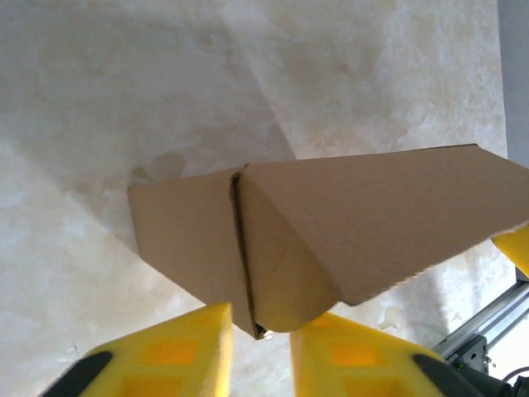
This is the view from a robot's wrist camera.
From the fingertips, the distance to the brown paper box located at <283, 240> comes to 1 in.
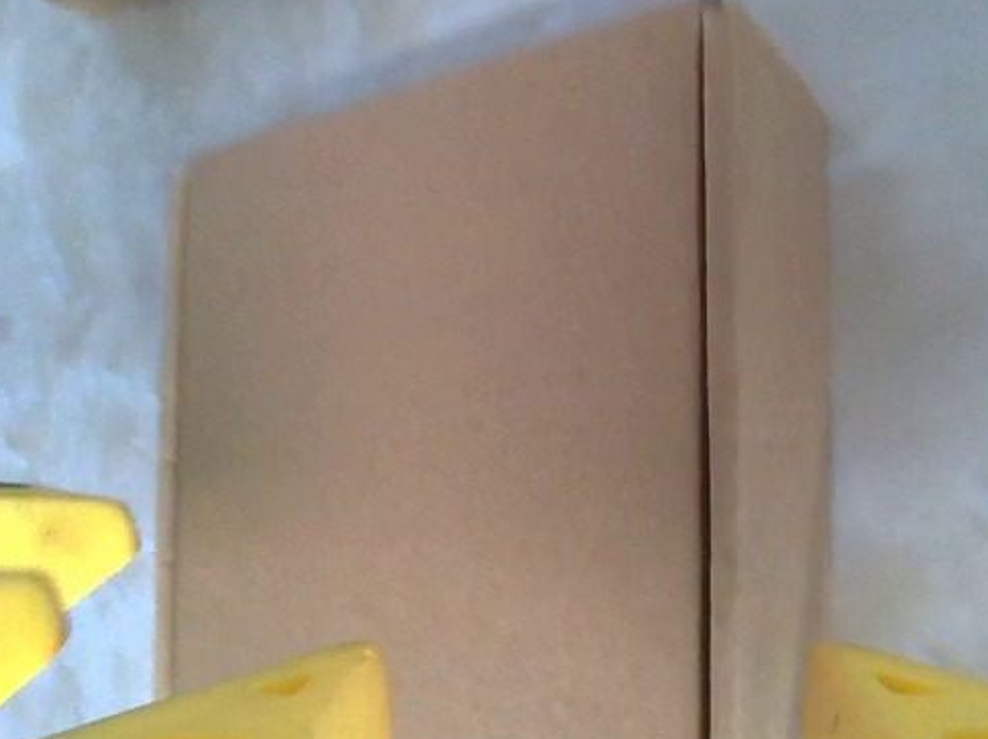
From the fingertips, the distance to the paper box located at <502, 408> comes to 2 in.
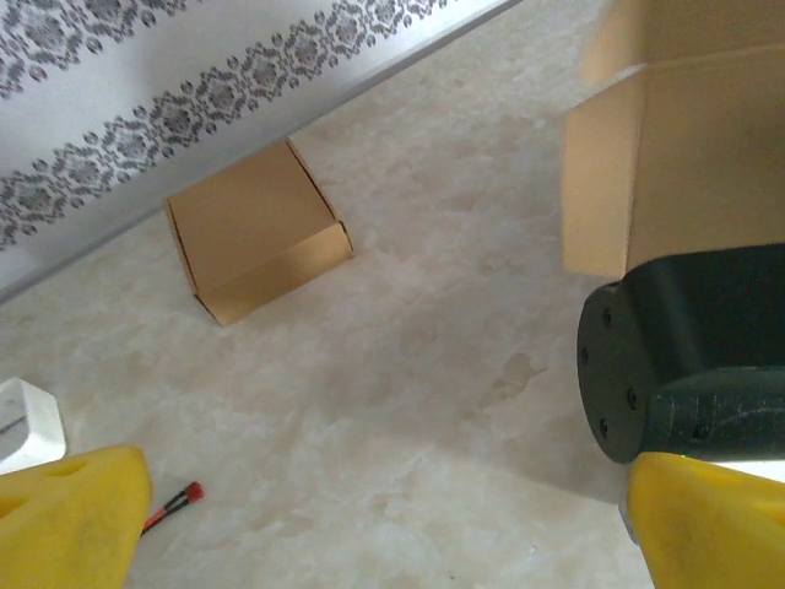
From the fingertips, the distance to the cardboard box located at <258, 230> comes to 16 in.
